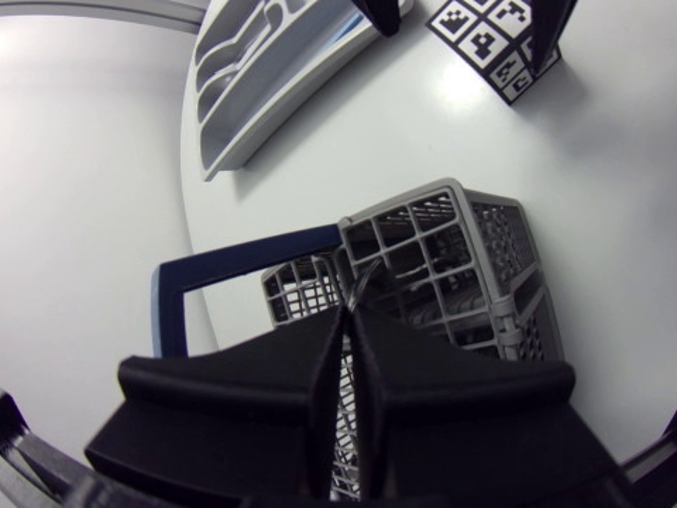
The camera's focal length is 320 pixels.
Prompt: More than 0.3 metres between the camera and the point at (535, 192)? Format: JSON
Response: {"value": false}

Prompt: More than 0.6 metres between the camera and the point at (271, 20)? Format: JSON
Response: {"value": false}

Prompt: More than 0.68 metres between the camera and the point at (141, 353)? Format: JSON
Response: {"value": false}

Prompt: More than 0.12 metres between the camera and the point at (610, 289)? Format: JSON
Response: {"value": true}

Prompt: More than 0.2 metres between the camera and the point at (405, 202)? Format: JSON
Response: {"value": false}

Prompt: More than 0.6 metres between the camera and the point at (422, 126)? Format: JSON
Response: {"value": false}

